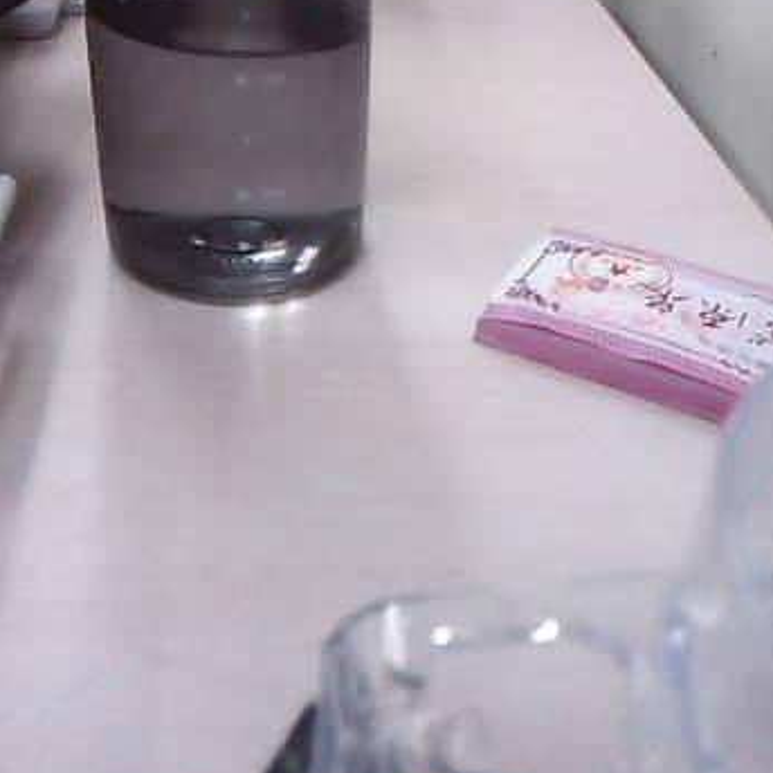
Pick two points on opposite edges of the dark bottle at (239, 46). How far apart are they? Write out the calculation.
Physical size ≈ 6.5 cm
Endpoints: (91, 46), (367, 46)
Size in pixels = 367 − 91 = 276 px
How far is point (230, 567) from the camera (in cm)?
19.4
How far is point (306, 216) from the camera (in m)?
0.26
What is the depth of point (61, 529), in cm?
19.8
